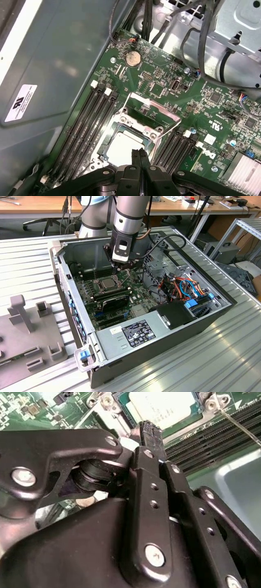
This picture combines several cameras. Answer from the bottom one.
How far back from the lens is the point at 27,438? roughly 89 mm
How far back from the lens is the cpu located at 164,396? roughly 195 mm
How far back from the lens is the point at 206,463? roughly 245 mm
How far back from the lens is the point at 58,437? roughly 100 mm
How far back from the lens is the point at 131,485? roughly 102 mm
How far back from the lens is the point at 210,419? roughly 215 mm
